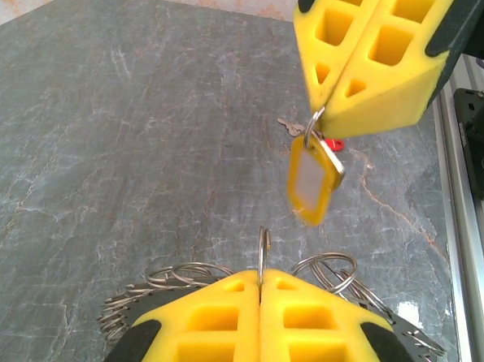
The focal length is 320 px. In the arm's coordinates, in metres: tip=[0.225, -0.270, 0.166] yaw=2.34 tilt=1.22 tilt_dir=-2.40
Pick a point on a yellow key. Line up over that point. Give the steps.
Yellow key: at (311, 179)
Going straight down, the gripper lands: below the picture
Error right in the picture ~ 0.018 m
Error up in the picture ~ 0.036 m
Picture right, in the arm's axes = (cos(yaw), sin(yaw)) = (cos(2.34), sin(2.34)) = (-0.696, 0.718)
Picture up, in the arm's axes = (-sin(yaw), cos(yaw)) = (-0.718, -0.696)
Move = error right * picture right + error up * picture up = 0.018 * (-0.696, 0.718) + 0.036 * (-0.718, -0.696) = (-0.038, -0.012) m
Goal = tip + move = (0.225, -0.270) + (-0.038, -0.012) = (0.187, -0.282) m
Distance to move = sqrt((-0.038)**2 + (-0.012)**2) = 0.040 m
Already lined up (within 0.02 m)? 0.040 >= 0.02, so no
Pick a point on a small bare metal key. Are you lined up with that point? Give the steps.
Small bare metal key: at (285, 124)
Going straight down, the gripper lands: below the picture
Error right in the picture ~ 0.040 m
Error up in the picture ~ 0.267 m
Picture right, in the arm's axes = (cos(yaw), sin(yaw)) = (cos(2.34), sin(2.34)) = (-0.696, 0.718)
Picture up, in the arm's axes = (-sin(yaw), cos(yaw)) = (-0.718, -0.696)
Move = error right * picture right + error up * picture up = 0.040 * (-0.696, 0.718) + 0.267 * (-0.718, -0.696) = (-0.220, -0.157) m
Goal = tip + move = (0.225, -0.270) + (-0.220, -0.157) = (0.005, -0.427) m
Distance to move = sqrt((-0.220)**2 + (-0.157)**2) = 0.270 m
Lined up (within 0.02 m)? 0.270 >= 0.02, so no
